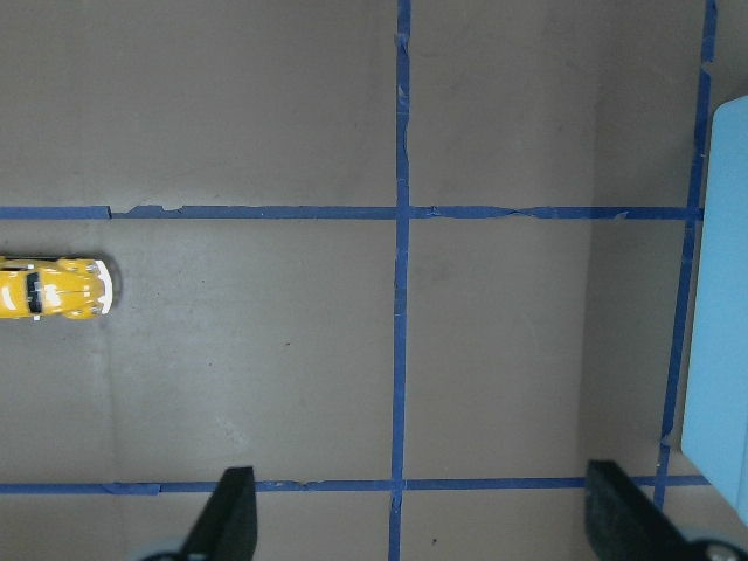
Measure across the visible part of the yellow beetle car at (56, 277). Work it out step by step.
Physical size ≈ 4.4 cm
Opposite edges: (55, 313), (57, 258)
Size in pixels = sqrt((57 - 55)^2 + (313 - 258)^2) = 55 px
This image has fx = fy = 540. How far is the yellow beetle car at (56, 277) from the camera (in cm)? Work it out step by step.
Depth = focal length * physical size / size in pixels = 540 * 4.4 / 55 = 43.2 cm
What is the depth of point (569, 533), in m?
0.496
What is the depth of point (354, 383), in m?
0.463
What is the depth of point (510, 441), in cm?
47.7
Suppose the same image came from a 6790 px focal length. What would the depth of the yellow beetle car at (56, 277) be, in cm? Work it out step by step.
Depth = focal length * physical size / size in pixels = 6790 * 4.4 / 55 = 543.2 cm
